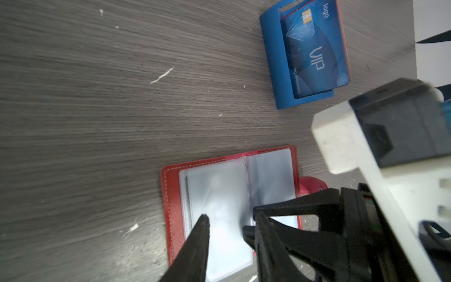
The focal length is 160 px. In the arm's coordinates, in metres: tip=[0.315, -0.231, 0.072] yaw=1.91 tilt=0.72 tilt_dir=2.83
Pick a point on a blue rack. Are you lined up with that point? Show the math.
Blue rack: pixel (270, 60)
Where the gripper would land, going straight down: (198, 200)
Gap right in the image ≈ 0.080 m
Gap up in the image ≈ 0.140 m
Image right, in the arm's axes = (cos(yaw), sin(yaw)) = (cos(1.91), sin(1.91)) = (-0.333, 0.943)
Image up, in the arm's axes = (-sin(yaw), cos(yaw)) = (-0.943, -0.333)
Move = gap right × image right + gap up × image up = 0.080 × (-0.333, 0.943) + 0.140 × (-0.943, -0.333) = (-0.159, 0.029) m
Goal = tip + move = (0.315, -0.231) + (-0.159, 0.029) = (0.156, -0.202) m
Length of the move = √((-0.159)² + 0.029²) = 0.162 m
Lined up (within 0.02 m)? 0.162 ≥ 0.02, so no
